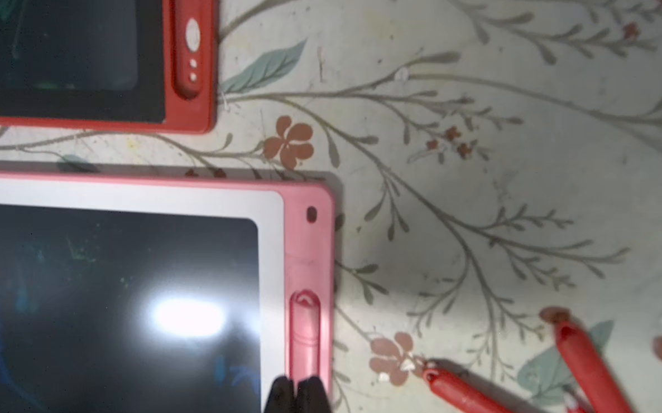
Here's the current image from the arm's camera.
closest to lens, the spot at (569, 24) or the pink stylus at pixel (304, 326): the spot at (569, 24)
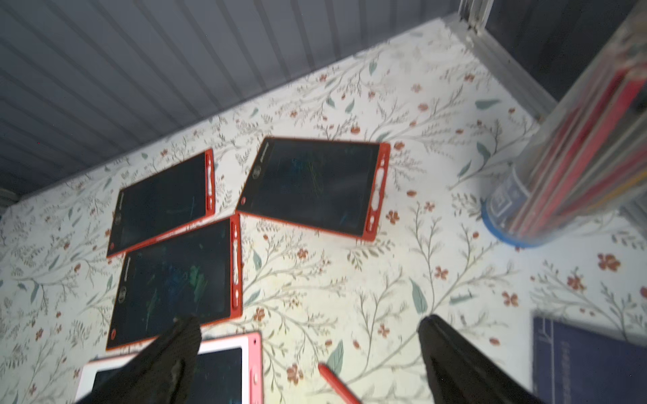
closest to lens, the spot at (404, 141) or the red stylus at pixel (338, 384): the red stylus at pixel (338, 384)
